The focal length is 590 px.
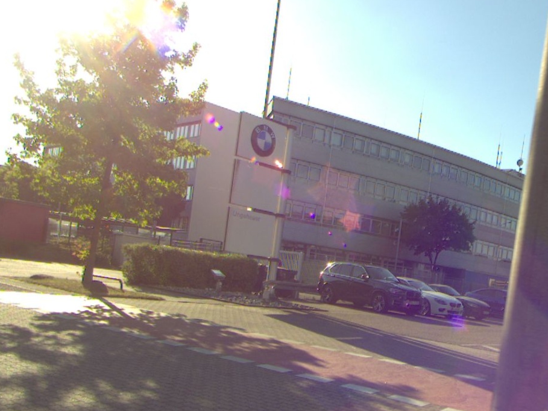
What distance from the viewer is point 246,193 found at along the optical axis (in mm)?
19586

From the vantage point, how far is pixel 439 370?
29.7 feet

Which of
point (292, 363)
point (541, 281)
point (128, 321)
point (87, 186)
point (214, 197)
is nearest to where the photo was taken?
point (541, 281)

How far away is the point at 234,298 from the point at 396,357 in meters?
9.53

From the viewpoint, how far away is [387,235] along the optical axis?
194 ft

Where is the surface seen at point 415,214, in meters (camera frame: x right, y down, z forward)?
(13.61, 0.77, 56.21)

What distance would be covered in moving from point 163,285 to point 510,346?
19748mm

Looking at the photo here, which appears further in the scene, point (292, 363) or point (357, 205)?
point (357, 205)

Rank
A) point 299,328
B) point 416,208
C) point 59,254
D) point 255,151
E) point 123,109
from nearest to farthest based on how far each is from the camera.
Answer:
1. point 299,328
2. point 123,109
3. point 255,151
4. point 59,254
5. point 416,208

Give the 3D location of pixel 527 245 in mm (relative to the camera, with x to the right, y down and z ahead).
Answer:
(1038, 148, 2318)

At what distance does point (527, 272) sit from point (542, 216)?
8.8 inches

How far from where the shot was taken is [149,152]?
16.9 metres

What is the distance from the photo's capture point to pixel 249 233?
64.5ft

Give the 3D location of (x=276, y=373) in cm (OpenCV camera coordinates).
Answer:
(3, 212, 775)

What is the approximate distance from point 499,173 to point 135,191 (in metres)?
58.2

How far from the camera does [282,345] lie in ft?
34.0

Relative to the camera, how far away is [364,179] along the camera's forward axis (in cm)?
5888

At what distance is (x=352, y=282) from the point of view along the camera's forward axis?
74.7 feet

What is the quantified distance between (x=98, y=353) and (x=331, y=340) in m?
4.97

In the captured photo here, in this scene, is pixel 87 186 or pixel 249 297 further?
pixel 249 297

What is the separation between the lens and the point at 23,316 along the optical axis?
11.0m

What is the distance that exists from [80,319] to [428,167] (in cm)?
5489

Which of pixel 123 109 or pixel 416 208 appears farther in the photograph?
pixel 416 208
